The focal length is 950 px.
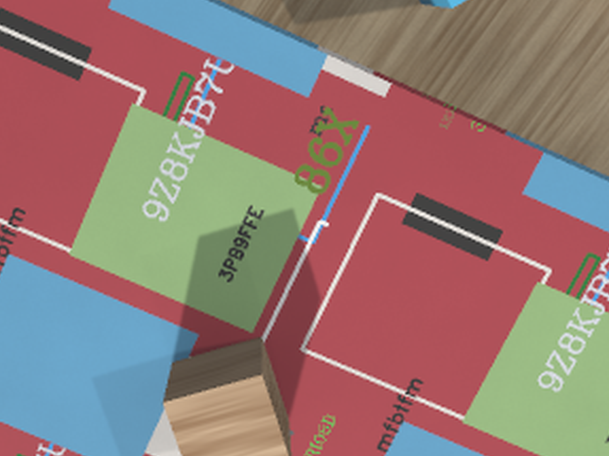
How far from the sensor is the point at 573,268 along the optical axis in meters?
0.235

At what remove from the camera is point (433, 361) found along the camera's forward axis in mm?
240

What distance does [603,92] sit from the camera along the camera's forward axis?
26.0 cm

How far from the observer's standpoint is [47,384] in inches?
9.31

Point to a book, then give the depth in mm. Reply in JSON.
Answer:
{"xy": [319, 230], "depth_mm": 230}

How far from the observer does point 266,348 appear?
237 mm

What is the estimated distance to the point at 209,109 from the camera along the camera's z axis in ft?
0.725

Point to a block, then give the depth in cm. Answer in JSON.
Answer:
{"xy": [228, 414], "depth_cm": 21.5}

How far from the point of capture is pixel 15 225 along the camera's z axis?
226 mm

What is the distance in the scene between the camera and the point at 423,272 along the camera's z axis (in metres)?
0.234
